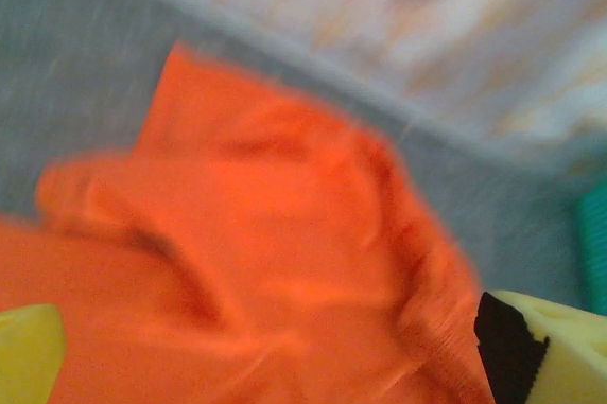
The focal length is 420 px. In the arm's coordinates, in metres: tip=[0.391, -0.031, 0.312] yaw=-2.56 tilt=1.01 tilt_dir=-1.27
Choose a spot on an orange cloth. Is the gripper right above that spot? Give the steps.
Orange cloth: pixel (252, 262)
Where the gripper would land: (128, 363)
Error right in the image ≈ 0.096 m
Error up in the image ≈ 0.084 m
Image right, in the arm's axes = (cos(yaw), sin(yaw)) = (cos(-2.56), sin(-2.56)) = (-0.836, -0.549)
Image up, in the arm's axes = (-sin(yaw), cos(yaw)) = (0.549, -0.836)
Move = error right × image right + error up × image up = 0.096 × (-0.836, -0.549) + 0.084 × (0.549, -0.836) = (-0.034, -0.123) m
Goal = tip + move = (0.391, -0.031) + (-0.034, -0.123) = (0.357, -0.154) m
Length of the move = √((-0.034)² + (-0.123)²) = 0.128 m
Lined up (within 0.02 m)? 0.128 ≥ 0.02, so no
